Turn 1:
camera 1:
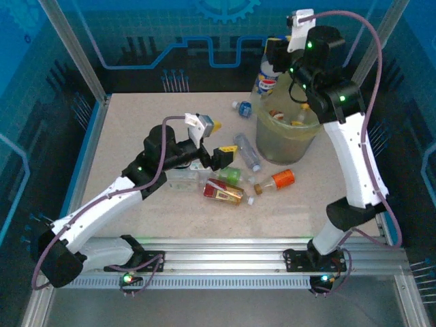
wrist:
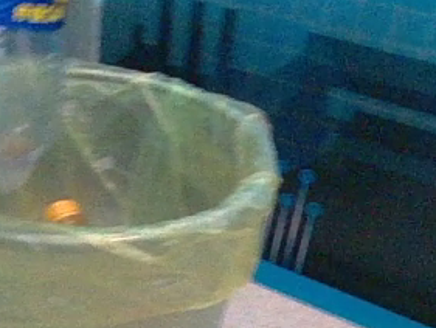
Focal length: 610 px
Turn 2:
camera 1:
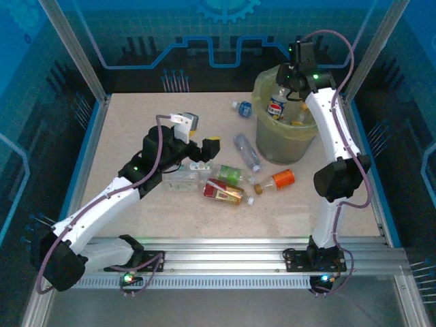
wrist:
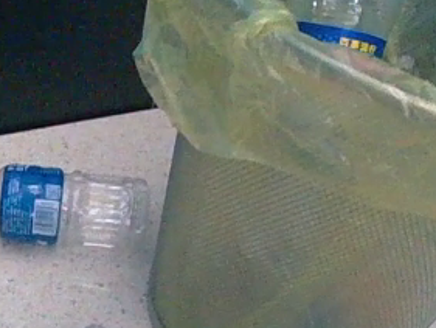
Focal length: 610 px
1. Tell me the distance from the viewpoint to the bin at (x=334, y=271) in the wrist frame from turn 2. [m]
0.333
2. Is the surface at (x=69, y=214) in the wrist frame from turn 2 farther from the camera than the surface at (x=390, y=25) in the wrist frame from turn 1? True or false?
False.
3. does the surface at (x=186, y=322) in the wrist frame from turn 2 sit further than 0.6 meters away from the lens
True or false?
False.
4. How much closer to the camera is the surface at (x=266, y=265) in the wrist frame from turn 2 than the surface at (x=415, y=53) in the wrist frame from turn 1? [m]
0.297
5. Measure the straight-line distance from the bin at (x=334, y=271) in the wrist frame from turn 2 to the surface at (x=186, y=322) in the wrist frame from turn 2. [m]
0.136
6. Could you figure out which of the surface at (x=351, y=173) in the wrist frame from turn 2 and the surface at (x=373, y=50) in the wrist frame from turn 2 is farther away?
surface at (x=373, y=50) in the wrist frame from turn 2
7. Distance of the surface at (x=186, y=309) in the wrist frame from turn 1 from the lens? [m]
0.322
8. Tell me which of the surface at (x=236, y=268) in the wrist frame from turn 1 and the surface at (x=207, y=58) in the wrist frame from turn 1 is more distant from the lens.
surface at (x=207, y=58) in the wrist frame from turn 1
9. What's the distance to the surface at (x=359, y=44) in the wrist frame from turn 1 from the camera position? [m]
0.671
